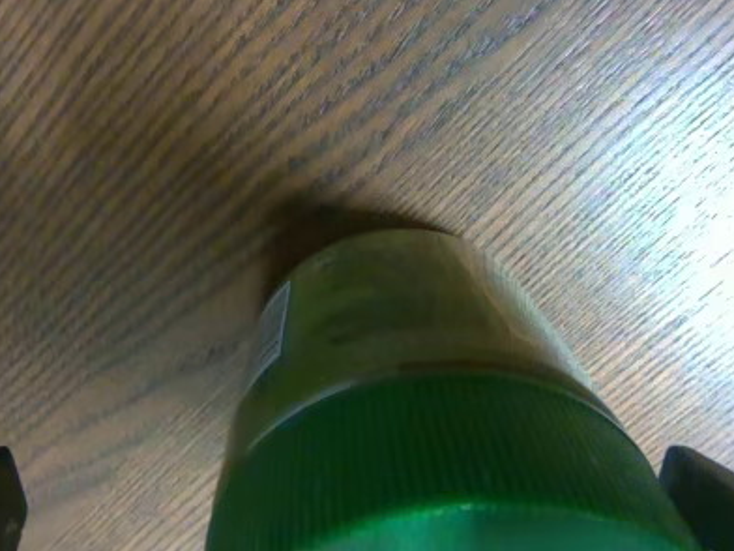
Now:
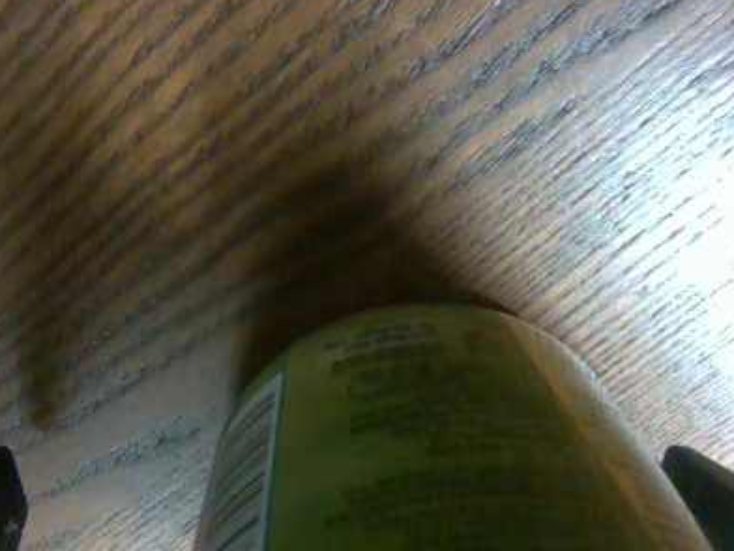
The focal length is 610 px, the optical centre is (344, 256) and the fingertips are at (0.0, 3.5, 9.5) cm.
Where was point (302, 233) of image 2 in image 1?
[302, 190]
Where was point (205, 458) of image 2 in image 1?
[242, 364]
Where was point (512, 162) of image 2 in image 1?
[439, 130]
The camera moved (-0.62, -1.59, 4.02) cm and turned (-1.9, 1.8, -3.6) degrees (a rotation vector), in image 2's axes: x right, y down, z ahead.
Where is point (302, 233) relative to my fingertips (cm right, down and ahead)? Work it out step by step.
In image 1: (302, 190)
Lens distortion: small
Corrected for the turn = (302, 190) rotated by (1.9, -1.8, 3.6) degrees = (287, 166)
Shift in y = 166 − 233 = -67 px
Pixels from centre = 166 − 256 = -90 px
Depth = (focal length × move down − pixels from centre × move ahead) ÷ shift = (610 × (-1.59) − (-90) × 4.02) ÷ (-67) = (-969.9 − (-361.8)) ÷ (-67) = -608.1 ÷ (-67) = 9.1 cm
Right of the camera = (x − centre x) × depth ÷ focal length = (302 − 344) × 9.1 ÷ 610 = -0.6 cm
Down from the camera = (y − centre y) × depth ÷ focal length = (233 − 256) × 9.1 ÷ 610 = -0.3 cm
Offset = (right, down, depth) − fingertips = (-0.6, -0.3, 9.1) − (0.0, 3.5, 9.5) = (-0.6, -3.8, -0.4) cm
Is that point where the fingertips would close? no
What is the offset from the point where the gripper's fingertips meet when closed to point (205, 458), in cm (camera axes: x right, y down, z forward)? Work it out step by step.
In image 1: (242, 364)
Lens distortion: small
Corrected for the turn = (242, 364) rotated by (1.9, -1.8, 3.6) degrees = (217, 337)
Shift in y = 337 − 458 = -121 px
Pixels from centre = 337 − 256 = 81 px
Depth = (focal length × move down − pixels from centre × move ahead) ÷ shift = (610 × (-1.59) − 81 × 4.02) ÷ (-121) = (-969.9 − 325.62) ÷ (-121) = -1295.52 ÷ (-121) = 10.7 cm
Right of the camera = (x − centre x) × depth ÷ focal length = (205 − 344) × 10.7 ÷ 610 = -2.4 cm
Down from the camera = (y − centre y) × depth ÷ focal length = (458 − 256) × 10.7 ÷ 610 = 3.5 cm
Offset = (right, down, depth) − fingertips = (-2.4, 3.5, 10.7) − (0.0, 3.5, 9.5) = (-2.4, 0.0, 1.2) cm
Is that point where the fingertips would close? maybe
